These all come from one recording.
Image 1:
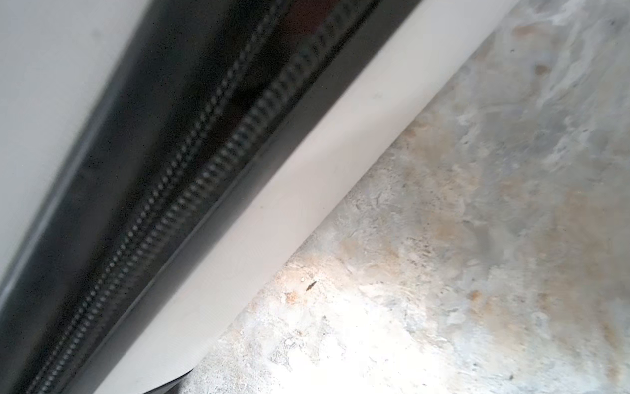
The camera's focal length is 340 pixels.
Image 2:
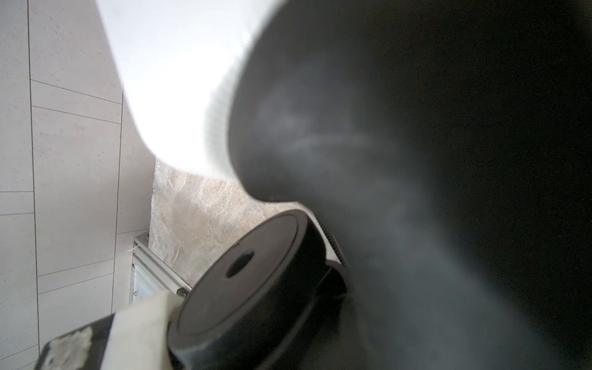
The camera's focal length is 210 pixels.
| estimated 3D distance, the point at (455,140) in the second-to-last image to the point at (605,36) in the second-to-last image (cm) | 6.3 |
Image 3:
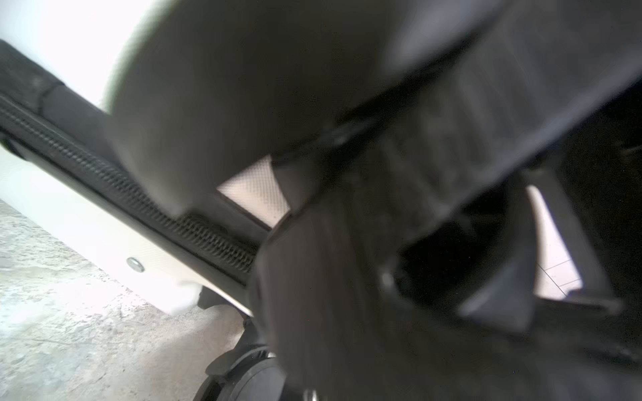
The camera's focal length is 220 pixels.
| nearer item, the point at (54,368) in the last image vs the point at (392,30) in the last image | point at (392,30) in the last image |
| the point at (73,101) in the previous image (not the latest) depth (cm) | 39.5 |
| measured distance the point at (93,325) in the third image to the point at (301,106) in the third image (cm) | 18.8 |
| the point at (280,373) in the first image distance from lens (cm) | 18.6 |
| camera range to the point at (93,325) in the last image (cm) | 13.8 |
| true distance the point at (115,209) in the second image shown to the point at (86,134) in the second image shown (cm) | 16.3 |
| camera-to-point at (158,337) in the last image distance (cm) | 14.9 |
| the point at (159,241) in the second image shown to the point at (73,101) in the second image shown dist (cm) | 29.9 |
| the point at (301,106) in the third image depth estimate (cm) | 3.1 |
